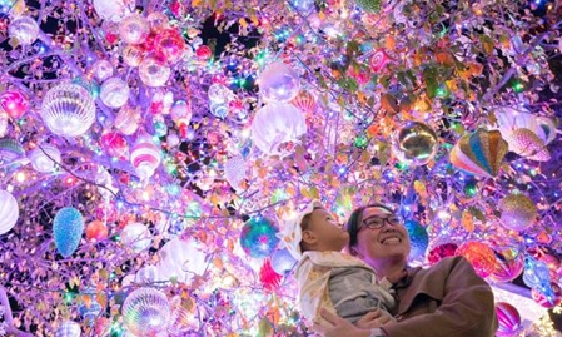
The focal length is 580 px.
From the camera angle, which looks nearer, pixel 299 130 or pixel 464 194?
pixel 299 130

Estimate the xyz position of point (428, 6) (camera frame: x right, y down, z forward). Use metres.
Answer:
(1.24, -1.38, 5.14)

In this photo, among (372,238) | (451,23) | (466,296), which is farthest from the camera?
(451,23)

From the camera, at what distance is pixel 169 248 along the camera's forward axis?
16.4ft

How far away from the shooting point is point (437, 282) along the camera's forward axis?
219 centimetres

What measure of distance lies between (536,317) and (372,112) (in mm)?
5672

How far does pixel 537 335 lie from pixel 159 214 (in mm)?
4261

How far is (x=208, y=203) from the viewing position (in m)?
5.42

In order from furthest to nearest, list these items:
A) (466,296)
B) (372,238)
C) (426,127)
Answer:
1. (426,127)
2. (372,238)
3. (466,296)

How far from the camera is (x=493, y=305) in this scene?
6.65 ft

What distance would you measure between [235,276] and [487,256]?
2.01 metres

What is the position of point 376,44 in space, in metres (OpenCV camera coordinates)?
(0.77, -1.03, 4.94)

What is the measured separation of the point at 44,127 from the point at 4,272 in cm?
435

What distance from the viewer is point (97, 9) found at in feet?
18.5

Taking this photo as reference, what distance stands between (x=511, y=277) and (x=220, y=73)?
385cm

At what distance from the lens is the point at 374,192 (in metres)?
4.78

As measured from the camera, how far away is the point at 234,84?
23.8ft

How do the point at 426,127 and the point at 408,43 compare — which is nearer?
the point at 426,127

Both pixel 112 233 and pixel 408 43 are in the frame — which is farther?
pixel 112 233

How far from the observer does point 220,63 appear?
7.10 m

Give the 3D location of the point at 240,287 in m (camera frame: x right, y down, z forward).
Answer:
(-0.33, 0.94, 4.62)

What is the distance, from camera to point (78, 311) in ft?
21.2

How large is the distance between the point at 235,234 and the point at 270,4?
8.31 ft
